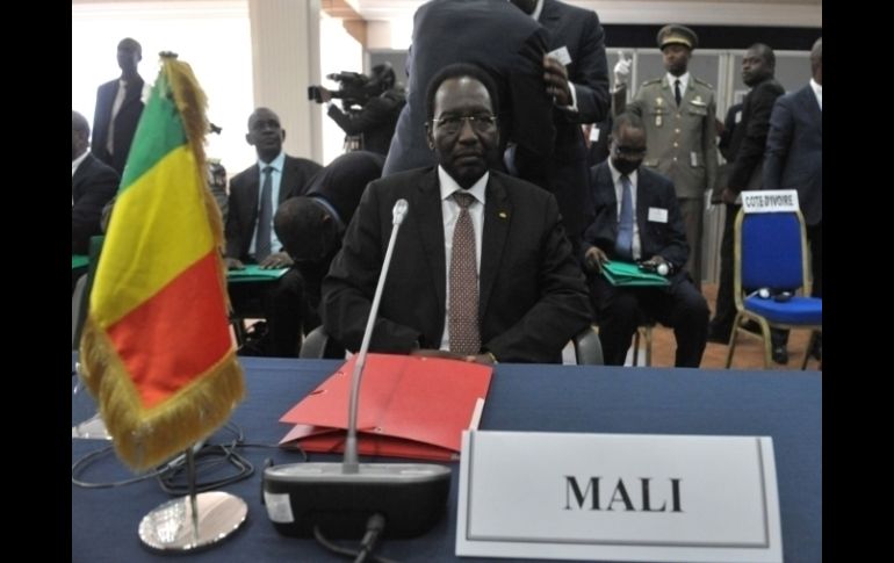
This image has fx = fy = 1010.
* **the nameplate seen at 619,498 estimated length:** 31.6 cm.
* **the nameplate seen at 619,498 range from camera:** 100.1 cm.
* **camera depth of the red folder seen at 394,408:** 124.3 cm.
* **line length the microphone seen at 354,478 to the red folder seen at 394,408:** 24.9 cm.
